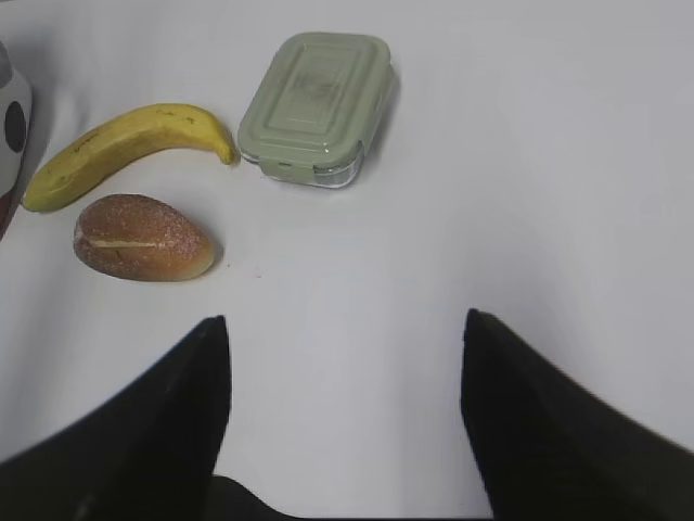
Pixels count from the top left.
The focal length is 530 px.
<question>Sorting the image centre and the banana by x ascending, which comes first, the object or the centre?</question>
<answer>The object.</answer>
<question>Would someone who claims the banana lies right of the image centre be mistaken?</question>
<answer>Yes.</answer>
